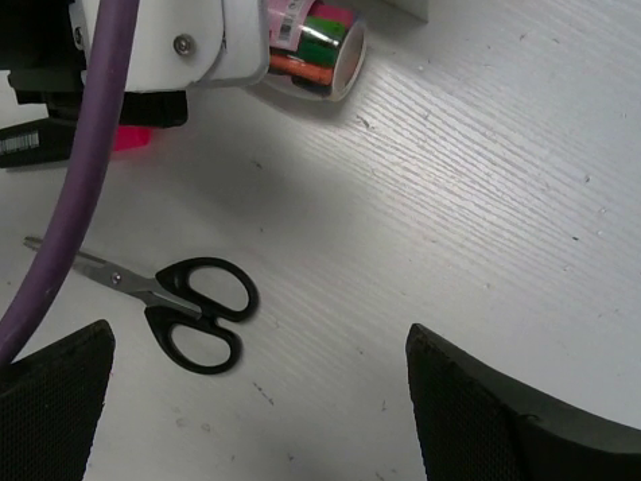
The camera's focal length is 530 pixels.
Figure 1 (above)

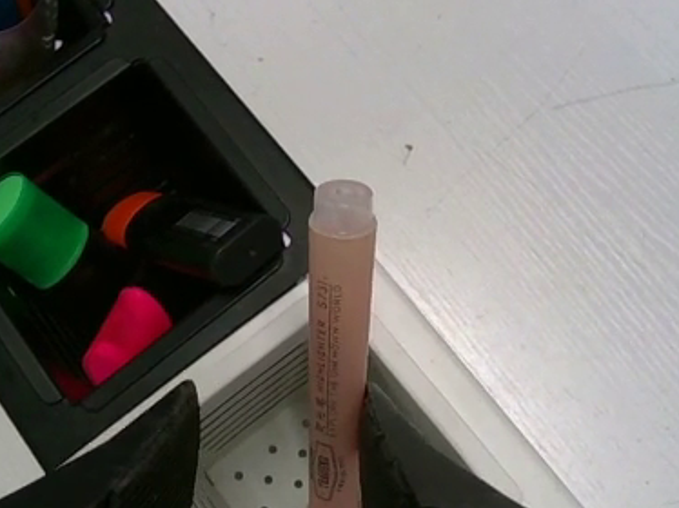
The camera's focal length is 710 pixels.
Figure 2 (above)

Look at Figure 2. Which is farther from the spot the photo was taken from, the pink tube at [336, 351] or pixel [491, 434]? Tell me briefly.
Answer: Looks like pixel [491, 434].
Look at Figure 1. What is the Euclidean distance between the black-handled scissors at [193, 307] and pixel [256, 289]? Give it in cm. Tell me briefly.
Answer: It comes to 4 cm.
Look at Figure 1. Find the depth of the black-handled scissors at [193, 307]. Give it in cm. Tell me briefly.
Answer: 29 cm from the camera.
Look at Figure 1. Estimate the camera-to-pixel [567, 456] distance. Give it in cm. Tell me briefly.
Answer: 7 cm from the camera.
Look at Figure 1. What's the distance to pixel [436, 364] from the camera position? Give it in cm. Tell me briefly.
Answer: That's 12 cm.
